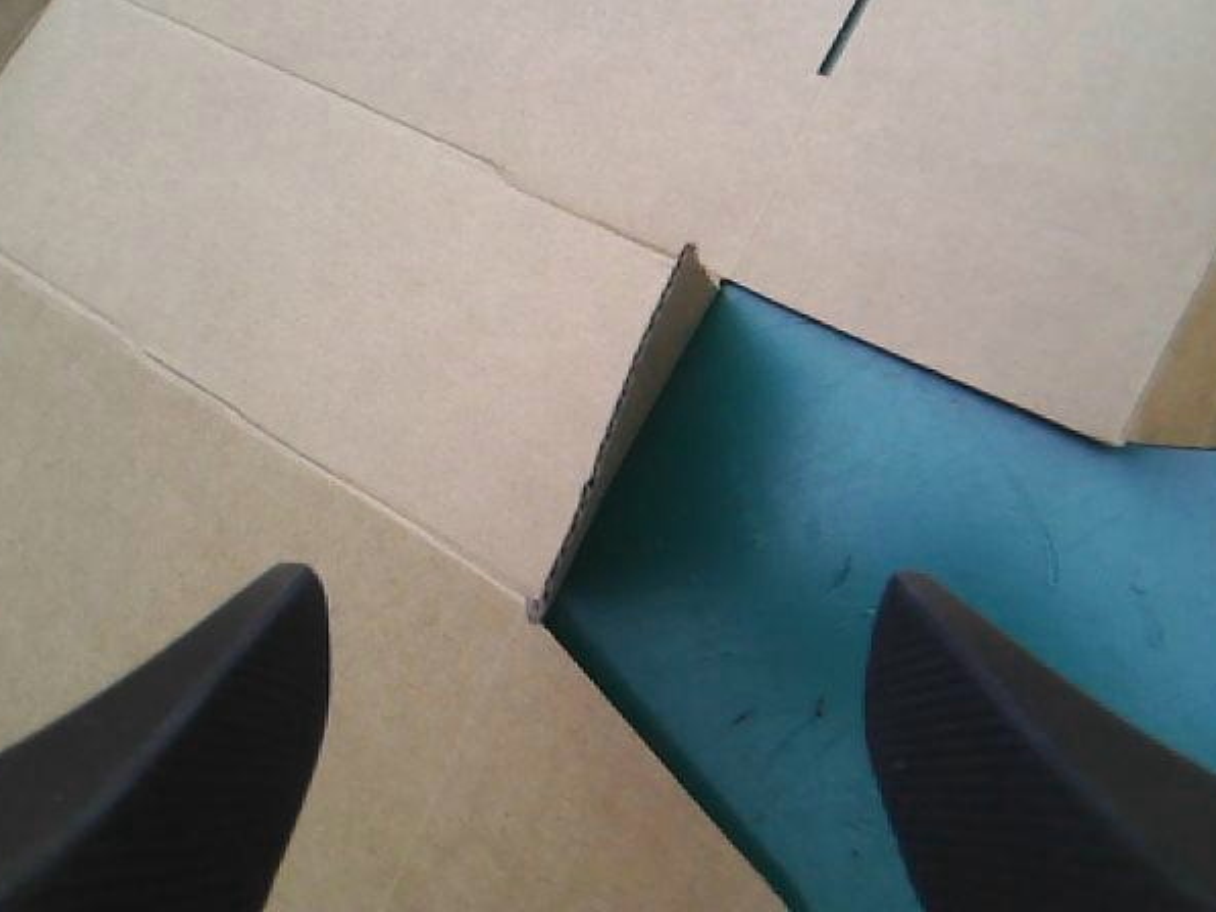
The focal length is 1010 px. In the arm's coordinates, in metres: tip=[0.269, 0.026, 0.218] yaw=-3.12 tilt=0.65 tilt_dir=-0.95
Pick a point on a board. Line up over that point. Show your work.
Board: at (345, 300)
Going straight down, the gripper lands at: (810, 591)
Error right in the picture: about -0.142 m
Error up in the picture: about 0.082 m
Picture right, in the arm's axes = (cos(yaw), sin(yaw)) = (cos(-3.12), sin(-3.12)) = (-1.000, -0.022)
Picture up, in the arm's axes = (-sin(yaw), cos(yaw)) = (0.022, -1.000)
Move = error right * picture right + error up * picture up = -0.142 * (-1.000, -0.022) + 0.082 * (0.022, -1.000) = (0.144, -0.079) m
Target = tip + move = (0.269, 0.026) + (0.144, -0.079) = (0.413, -0.053) m
Distance to move = sqrt(0.144^2 + (-0.079)^2) = 0.164 m
Lined up before the move (within 0.02 m)? 0.164 >= 0.02, so no
